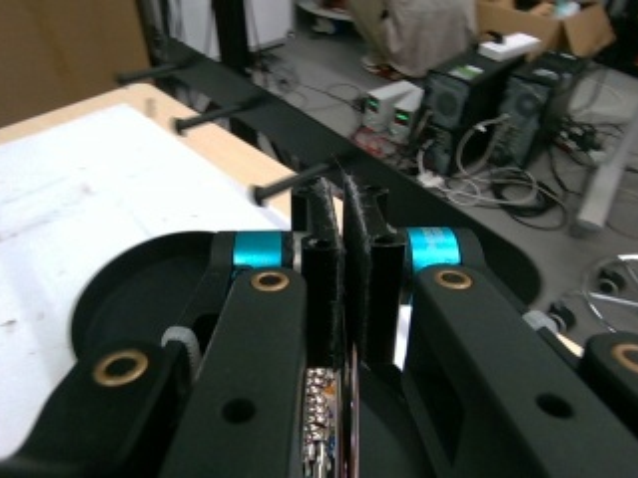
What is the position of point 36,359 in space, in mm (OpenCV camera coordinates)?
(-210, 90, 310)

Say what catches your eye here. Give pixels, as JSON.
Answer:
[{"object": "peg", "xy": [294, 182]}, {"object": "metal chain", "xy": [318, 419]}]

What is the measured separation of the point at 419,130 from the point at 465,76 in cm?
25.6

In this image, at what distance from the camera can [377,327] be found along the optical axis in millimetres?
90

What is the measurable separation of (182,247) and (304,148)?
219 mm

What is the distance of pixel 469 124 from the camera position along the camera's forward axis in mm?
1505

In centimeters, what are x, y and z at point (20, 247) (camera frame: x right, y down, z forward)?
(-28.2, 0.8, 39.4)

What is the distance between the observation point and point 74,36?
5.195 ft

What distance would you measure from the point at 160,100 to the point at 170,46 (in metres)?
0.432

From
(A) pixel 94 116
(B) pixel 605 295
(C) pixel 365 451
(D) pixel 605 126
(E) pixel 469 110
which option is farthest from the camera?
(D) pixel 605 126

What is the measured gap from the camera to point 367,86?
7.141 ft

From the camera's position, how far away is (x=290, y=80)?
2226mm

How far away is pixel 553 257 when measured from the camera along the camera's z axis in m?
1.331

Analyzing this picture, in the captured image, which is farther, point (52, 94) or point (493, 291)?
point (52, 94)

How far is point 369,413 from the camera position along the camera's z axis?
282 millimetres

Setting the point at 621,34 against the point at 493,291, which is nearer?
the point at 493,291

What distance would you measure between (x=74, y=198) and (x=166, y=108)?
229mm

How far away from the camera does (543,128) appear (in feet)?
5.083
